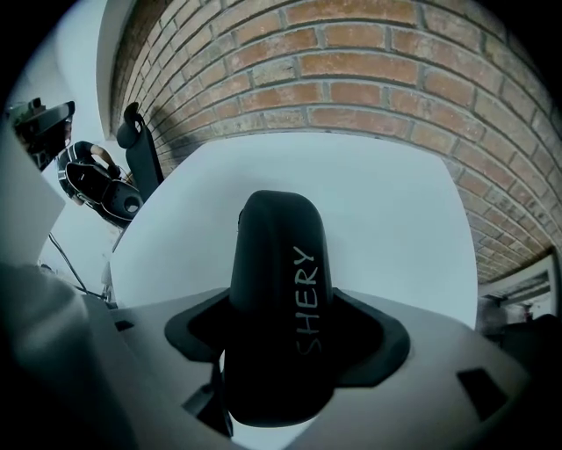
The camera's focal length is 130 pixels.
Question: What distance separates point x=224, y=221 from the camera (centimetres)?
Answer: Maybe 20.6 cm.

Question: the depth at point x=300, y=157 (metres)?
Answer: Point x=300, y=157 sits about 0.251 m away.

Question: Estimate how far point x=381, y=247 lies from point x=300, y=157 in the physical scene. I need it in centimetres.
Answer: About 21.5 cm apart.

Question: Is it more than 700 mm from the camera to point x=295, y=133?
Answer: Nope

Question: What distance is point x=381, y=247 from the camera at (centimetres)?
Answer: About 13.2 cm from the camera.

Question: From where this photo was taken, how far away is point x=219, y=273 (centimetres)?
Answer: Maybe 16.1 cm.

